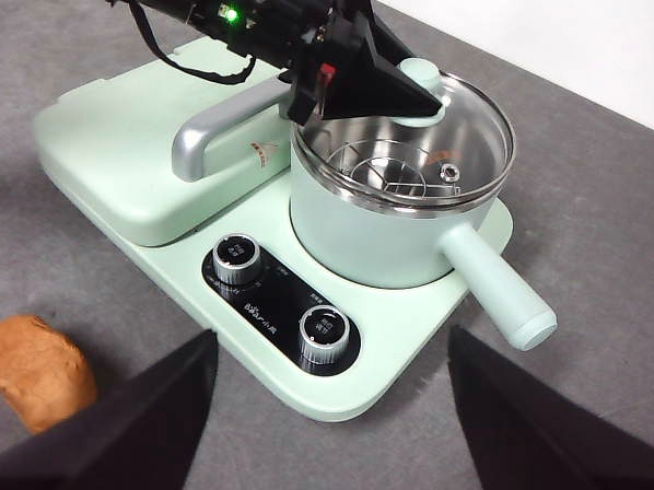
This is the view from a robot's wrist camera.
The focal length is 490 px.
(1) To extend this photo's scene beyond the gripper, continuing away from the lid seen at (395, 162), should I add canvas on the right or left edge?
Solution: left
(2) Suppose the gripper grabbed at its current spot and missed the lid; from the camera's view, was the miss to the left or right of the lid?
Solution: left
